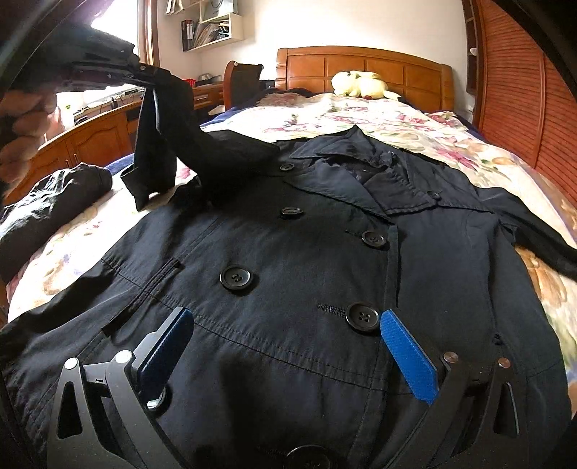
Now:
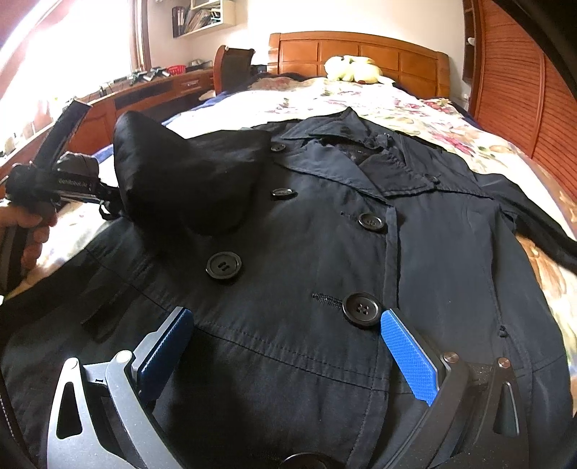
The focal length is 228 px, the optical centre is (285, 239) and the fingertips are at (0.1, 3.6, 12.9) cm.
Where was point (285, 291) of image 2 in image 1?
[293, 301]
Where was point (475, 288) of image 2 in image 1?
[469, 296]
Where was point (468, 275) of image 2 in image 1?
[463, 284]
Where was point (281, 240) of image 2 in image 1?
[290, 254]
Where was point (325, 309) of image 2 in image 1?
[329, 317]
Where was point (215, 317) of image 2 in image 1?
[228, 322]
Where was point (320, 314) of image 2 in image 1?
[324, 321]
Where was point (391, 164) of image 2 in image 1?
[395, 182]
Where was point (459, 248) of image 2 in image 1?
[455, 259]
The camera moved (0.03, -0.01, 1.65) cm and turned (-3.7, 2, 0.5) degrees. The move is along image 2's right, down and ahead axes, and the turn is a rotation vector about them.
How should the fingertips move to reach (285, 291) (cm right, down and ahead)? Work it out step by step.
Match in image 1: (293, 301)
Lens distortion: small
Without the rotation = (293, 301) rotated by (3.7, -2, -0.5) degrees = (285, 285)
Parallax in y = 285 - 291 = -6 px, too small to triangulate
Estimated depth ≈ 14.1 cm
Right of the camera = (x - centre x) × depth / focal length = (285 - 285) × 14.1 / 228 = 0.0 cm
Down from the camera = (y - centre y) × depth / focal length = (291 - 239) × 14.1 / 228 = 3.2 cm
From the fingertips = (right, down, depth) - fingertips = (0.0, 3.2, 14.1) - (0.1, 3.6, 12.9) = (-0.1, -0.4, 1.2) cm
If I closed now, would that point be between the fingertips? maybe
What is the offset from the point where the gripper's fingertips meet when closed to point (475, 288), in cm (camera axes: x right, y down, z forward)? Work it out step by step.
Match in image 1: (469, 296)
Lens distortion: too large to triangulate
Estimated depth ≈ 12.9 cm
Right of the camera ≈ 14.9 cm
Down from the camera ≈ 3.9 cm
From the fingertips = (right, down, depth) - fingertips = (14.9, 3.9, 12.9) - (0.1, 3.6, 12.9) = (14.8, 0.3, 0.0) cm
If I closed now, would that point be between the fingertips? no
